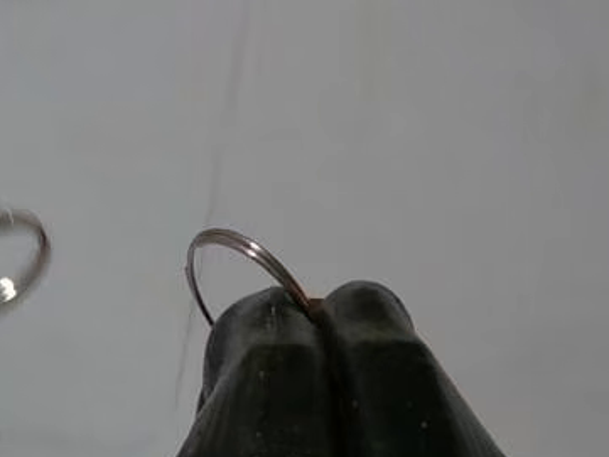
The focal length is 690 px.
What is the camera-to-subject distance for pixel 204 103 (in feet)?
0.770

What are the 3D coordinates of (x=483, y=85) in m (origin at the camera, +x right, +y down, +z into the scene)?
(0.053, -0.042, 0.209)

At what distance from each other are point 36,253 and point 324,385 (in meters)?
0.144

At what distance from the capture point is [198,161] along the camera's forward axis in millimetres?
210

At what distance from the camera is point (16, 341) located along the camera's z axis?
0.167 meters

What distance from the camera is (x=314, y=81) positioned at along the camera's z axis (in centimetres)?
23.1

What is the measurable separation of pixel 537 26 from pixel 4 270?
0.181 meters

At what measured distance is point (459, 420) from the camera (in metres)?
0.064

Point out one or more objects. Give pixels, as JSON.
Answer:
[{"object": "key ring", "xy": [237, 258]}]

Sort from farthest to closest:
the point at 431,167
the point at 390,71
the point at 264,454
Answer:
the point at 390,71, the point at 431,167, the point at 264,454

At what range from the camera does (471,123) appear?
19.6cm

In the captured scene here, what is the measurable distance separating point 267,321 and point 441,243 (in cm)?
8.9

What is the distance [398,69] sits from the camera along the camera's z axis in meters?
0.225

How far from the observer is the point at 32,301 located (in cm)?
17.7

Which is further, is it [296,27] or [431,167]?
[296,27]

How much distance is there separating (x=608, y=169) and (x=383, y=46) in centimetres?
9.5

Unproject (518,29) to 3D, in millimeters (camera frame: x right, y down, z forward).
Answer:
(70, -64, 229)

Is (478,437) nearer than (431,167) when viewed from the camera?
Yes
